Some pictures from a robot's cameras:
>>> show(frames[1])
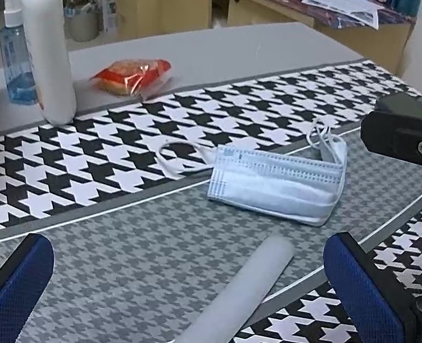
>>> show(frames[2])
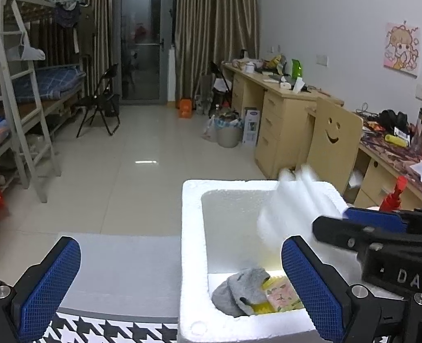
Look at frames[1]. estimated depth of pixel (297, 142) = 11.7 inches
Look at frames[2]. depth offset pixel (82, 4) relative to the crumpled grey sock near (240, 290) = 83.4 inches
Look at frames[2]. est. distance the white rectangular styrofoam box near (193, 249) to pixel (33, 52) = 70.0 inches
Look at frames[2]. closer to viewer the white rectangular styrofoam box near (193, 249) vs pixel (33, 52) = the white rectangular styrofoam box near (193, 249)
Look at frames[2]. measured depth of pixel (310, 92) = 72.7 inches
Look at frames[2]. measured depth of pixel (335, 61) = 69.1 inches
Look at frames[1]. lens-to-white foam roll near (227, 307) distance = 6.7 inches
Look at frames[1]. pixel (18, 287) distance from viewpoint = 3.2 inches
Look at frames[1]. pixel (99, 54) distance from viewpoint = 15.7 inches
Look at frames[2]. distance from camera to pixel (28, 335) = 2.1 inches
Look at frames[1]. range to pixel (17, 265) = 3.3 inches
